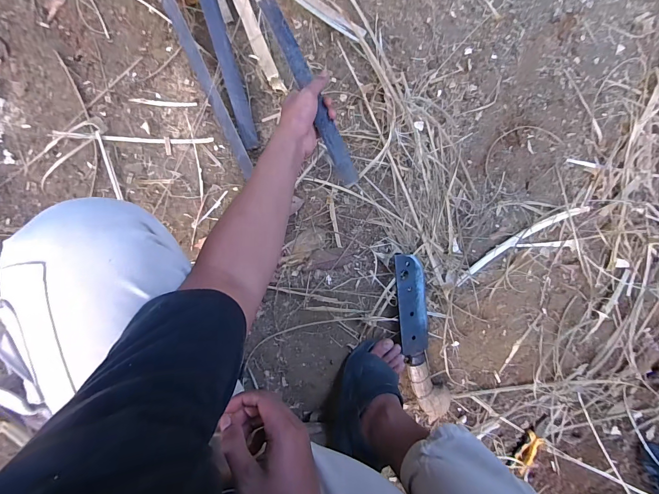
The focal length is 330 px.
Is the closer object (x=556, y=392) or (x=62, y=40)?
(x=62, y=40)

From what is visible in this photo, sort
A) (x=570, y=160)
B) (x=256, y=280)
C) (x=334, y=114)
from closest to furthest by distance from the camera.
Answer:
(x=256, y=280) → (x=334, y=114) → (x=570, y=160)

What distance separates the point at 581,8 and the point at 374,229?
662 millimetres

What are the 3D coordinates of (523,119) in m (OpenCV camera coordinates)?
(0.419, -0.276, 0.707)

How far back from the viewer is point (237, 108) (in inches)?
24.43

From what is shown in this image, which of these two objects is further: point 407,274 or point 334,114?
point 407,274

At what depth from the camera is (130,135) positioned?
24.49 inches

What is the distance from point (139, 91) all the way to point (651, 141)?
43.10 inches

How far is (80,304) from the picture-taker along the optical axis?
0.255 metres

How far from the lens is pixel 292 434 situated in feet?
1.026

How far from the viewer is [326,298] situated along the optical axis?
2.210ft

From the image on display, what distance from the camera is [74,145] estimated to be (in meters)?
0.616

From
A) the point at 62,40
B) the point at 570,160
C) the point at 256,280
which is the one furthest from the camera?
the point at 570,160

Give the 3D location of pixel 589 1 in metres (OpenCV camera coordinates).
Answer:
(0.569, -0.536, 0.714)

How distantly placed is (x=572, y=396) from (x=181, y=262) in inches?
36.23

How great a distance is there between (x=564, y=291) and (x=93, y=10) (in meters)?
1.124

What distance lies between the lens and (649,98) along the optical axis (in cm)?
73.6

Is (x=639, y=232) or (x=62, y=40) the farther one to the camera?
(x=639, y=232)

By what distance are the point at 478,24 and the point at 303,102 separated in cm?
49.6

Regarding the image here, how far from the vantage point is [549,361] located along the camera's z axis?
2.465 ft

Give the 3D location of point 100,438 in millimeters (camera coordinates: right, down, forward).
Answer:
(-107, 90, 155)

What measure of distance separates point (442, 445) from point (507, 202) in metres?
0.511

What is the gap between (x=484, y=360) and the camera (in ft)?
2.459
